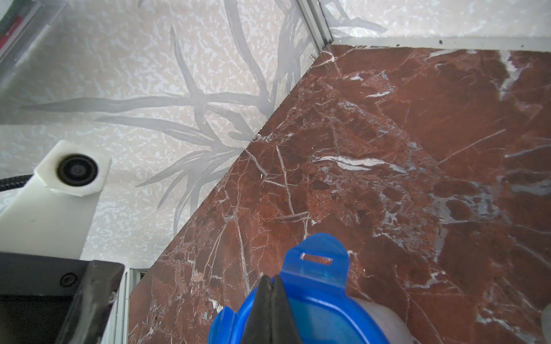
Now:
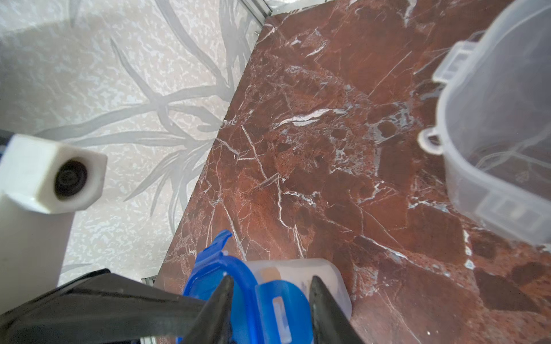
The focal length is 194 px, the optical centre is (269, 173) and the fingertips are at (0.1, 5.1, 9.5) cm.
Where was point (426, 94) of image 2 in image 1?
[521, 186]
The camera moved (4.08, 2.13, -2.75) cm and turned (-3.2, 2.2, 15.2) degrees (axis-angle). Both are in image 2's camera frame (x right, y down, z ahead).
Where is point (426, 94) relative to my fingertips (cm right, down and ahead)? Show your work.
Same point in image 1: (521, 186)
Lens distortion: small
With the camera's turn undone = (521, 186) rotated by (3.2, -2.2, -15.2) degrees = (497, 112)
Parallax in x = 497 - 426 = 71 px
Pixels from centre = 497 - 269 = 228 px
Depth = (focal length * move right - pixels from centre * move ahead) / parallax = (194 * 4.08 - 228 * (-2.75)) / 71 = (791.52 - (-627)) / 71 = 1418.52 / 71 = 20.0 cm
Right of the camera: about 16.3 cm
Down from the camera: about -7.6 cm
From the fingertips = (right, down, depth) - fingertips = (16.3, -7.6, 20.0) - (0.1, 5.1, 9.5) = (16.2, -12.7, 10.5) cm
Would the fingertips close on that exact spot? no
